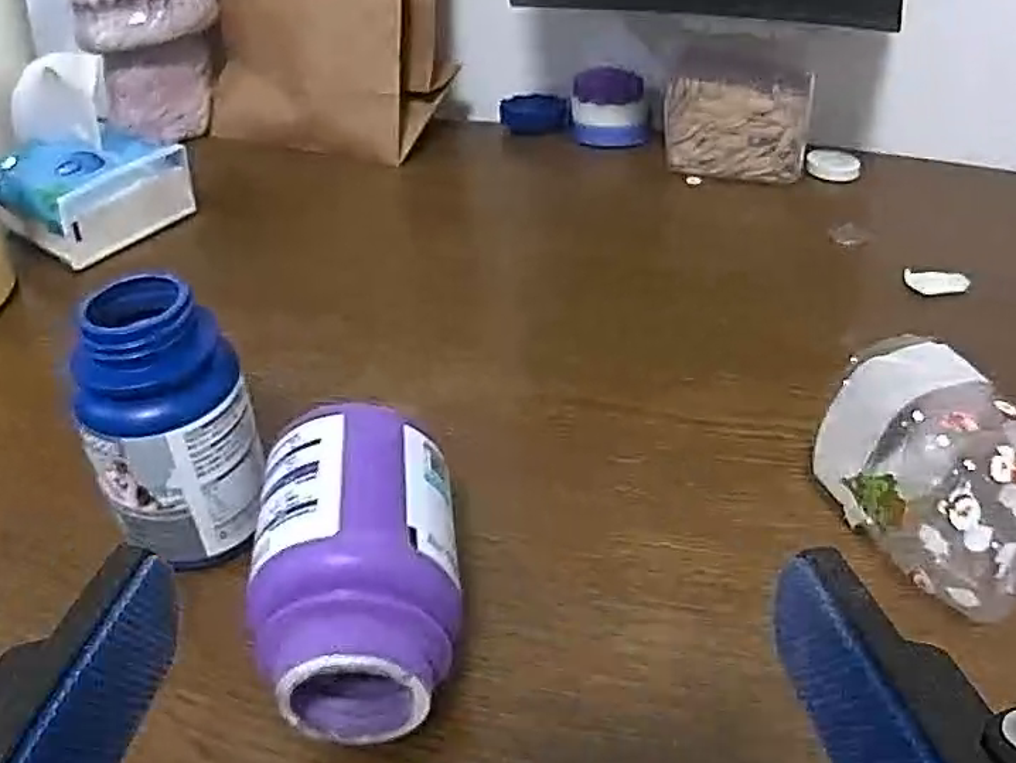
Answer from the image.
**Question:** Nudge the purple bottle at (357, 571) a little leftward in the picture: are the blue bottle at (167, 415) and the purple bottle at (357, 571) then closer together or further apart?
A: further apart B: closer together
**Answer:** B

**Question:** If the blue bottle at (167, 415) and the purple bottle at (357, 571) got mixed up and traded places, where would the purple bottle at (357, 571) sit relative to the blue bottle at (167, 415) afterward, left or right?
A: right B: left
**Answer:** B

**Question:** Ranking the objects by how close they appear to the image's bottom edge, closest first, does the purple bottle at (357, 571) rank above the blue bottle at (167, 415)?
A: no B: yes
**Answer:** B

